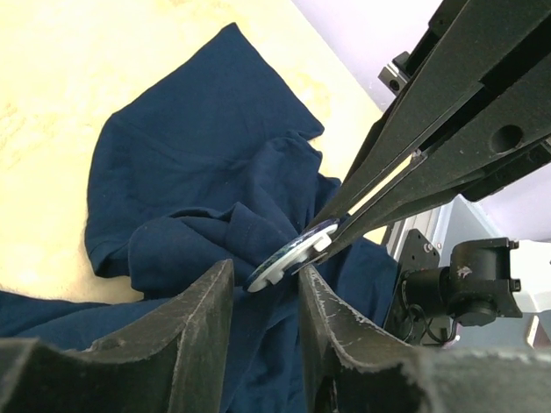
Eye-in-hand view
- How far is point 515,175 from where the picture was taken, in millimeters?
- 153 millimeters
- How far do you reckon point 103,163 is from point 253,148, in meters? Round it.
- 0.16 meters
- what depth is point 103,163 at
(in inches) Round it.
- 13 inches
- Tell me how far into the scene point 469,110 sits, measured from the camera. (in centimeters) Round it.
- 13 centimeters
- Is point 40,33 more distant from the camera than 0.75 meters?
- no
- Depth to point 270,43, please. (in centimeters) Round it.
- 50 centimeters
